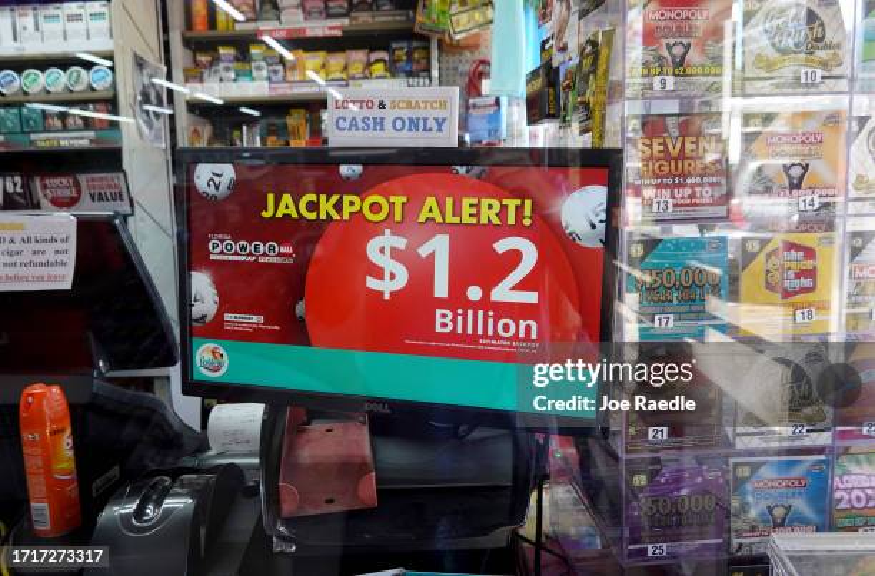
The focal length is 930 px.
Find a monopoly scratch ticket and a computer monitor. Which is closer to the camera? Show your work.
Monopoly scratch ticket: pixel (791, 170), depth ≈ 107.4 cm
Computer monitor: pixel (392, 273), depth ≈ 92.6 cm
Depths: 92.6 < 107.4
Closer: computer monitor
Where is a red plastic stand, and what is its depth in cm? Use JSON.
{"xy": [326, 466], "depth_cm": 95.8}
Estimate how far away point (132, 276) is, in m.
1.015
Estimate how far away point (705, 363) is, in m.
1.047
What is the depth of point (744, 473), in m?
1.075
